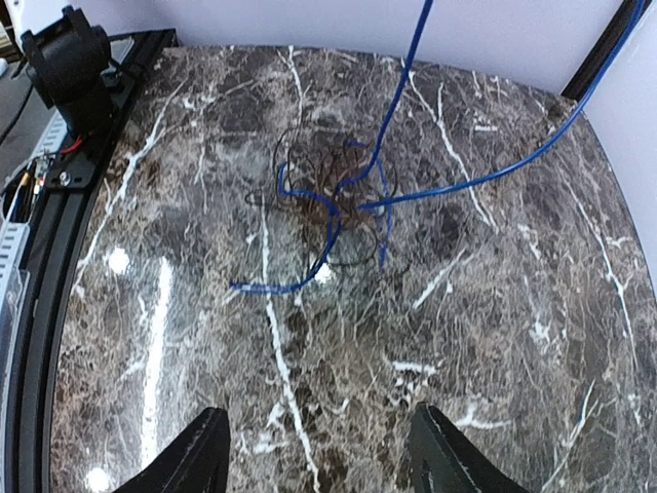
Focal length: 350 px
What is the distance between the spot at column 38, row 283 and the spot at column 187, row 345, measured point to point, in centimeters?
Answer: About 17.8 centimeters apart.
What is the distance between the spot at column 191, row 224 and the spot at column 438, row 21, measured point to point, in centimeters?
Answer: About 46.4 centimeters apart.
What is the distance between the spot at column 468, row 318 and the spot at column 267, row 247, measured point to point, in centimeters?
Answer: About 19.5 centimeters apart.
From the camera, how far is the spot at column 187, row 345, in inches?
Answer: 10.6 inches, roughly.
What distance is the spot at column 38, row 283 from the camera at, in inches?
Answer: It's 10.8 inches away.
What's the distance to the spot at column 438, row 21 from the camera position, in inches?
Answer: About 17.4 inches from the camera.
